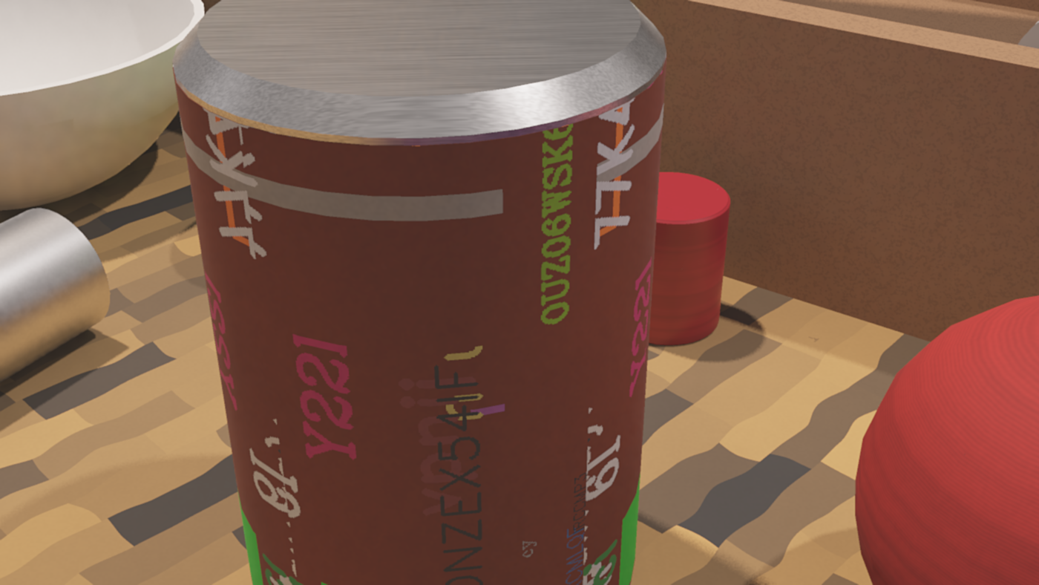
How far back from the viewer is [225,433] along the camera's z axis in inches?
10.78

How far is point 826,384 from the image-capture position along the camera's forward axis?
29.0 centimetres

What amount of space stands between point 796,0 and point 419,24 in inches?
15.97

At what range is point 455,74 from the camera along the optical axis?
16.0cm

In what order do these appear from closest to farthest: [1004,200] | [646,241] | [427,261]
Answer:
[427,261], [646,241], [1004,200]

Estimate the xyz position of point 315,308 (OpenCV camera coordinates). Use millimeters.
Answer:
(-28, 2, 168)

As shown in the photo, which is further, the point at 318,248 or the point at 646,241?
the point at 646,241

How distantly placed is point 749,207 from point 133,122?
17.9 cm

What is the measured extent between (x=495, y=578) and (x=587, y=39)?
8.5 centimetres

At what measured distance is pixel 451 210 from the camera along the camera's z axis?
0.517 feet

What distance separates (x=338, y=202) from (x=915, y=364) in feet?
0.337

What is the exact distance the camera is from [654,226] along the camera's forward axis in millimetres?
191

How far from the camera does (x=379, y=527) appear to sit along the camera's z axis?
185 millimetres

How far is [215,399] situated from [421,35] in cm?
14.0

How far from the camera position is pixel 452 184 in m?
0.156

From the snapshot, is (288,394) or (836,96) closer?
(288,394)

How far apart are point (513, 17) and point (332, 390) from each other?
2.43 inches

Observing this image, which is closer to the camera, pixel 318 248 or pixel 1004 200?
pixel 318 248

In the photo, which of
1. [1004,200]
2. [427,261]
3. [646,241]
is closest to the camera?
[427,261]

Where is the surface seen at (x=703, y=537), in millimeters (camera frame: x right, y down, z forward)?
(37, 49, 244)

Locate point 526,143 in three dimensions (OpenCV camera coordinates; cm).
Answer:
(0.1, -1.9, 15.6)

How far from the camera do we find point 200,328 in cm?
31.2

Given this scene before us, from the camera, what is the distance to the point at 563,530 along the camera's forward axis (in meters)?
0.194
